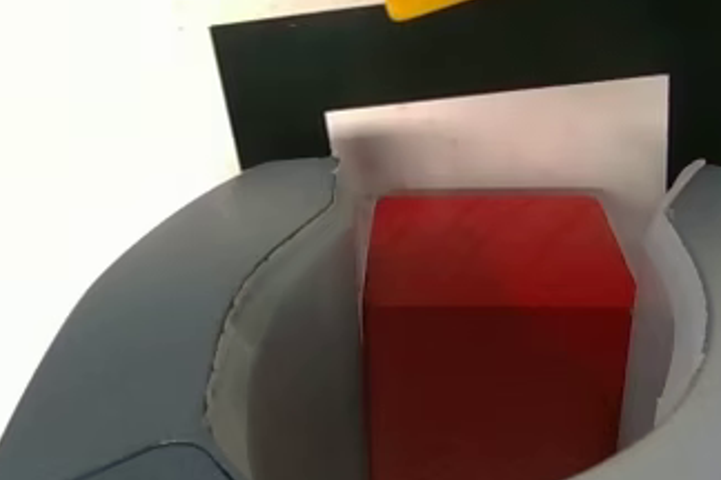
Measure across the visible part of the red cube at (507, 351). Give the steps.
Actual size: about 3.8 cm
Edges: (366, 351), (626, 351)
Size in pixels = 626 - 366 = 260 px
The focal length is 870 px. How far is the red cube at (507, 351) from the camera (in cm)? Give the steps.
Depth = focal length * actual size / size in pixels = 870 * 3.8 / 260 = 12.7 cm
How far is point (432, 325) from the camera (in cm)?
12.7
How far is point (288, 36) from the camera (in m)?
0.155
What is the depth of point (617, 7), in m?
0.147
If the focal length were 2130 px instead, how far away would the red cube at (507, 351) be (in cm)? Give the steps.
Depth = focal length * actual size / size in pixels = 2130 * 3.8 / 260 = 31.1 cm
